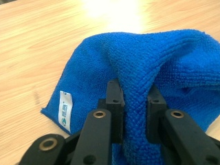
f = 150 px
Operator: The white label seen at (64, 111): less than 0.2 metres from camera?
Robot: yes
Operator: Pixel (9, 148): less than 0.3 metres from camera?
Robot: yes
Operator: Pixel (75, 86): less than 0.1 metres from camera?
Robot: no
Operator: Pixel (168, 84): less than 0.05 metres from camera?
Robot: no
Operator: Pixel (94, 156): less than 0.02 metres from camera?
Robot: no
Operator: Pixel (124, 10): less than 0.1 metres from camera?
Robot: no
